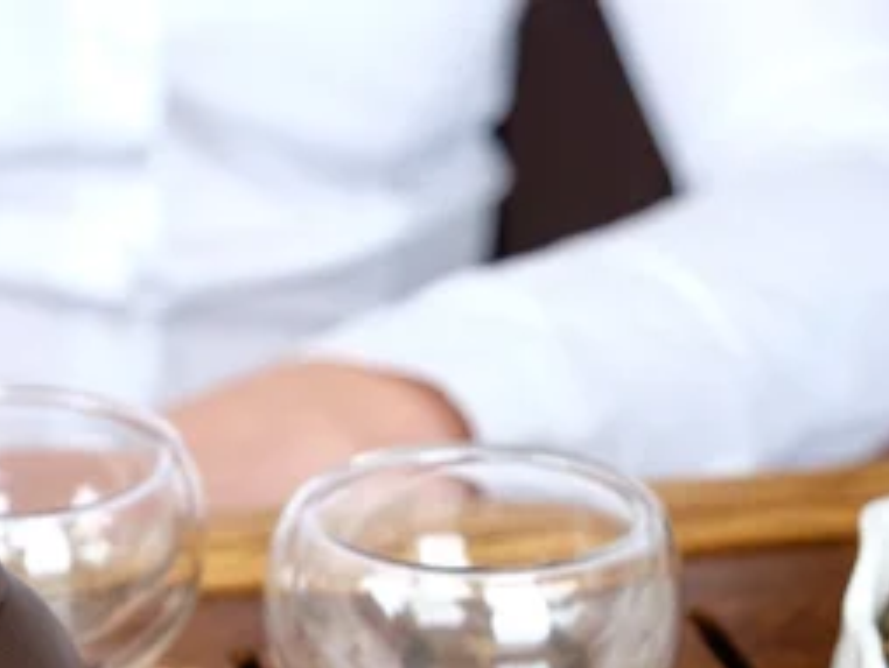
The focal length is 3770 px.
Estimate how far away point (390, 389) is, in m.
0.879
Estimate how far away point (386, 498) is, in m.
0.736
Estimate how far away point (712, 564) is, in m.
0.792
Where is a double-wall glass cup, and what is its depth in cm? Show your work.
Position in the image: (474, 610)
Edges: (267, 606), (677, 610)
Size in pixels = sqrt((677 - 267)^2 + (610 - 606)^2) = 410 px
Actual size: about 7.6 cm
Distance from the camera = focal length * actual size / size in pixels = 3770 * 7.6 / 410 = 69.9 cm
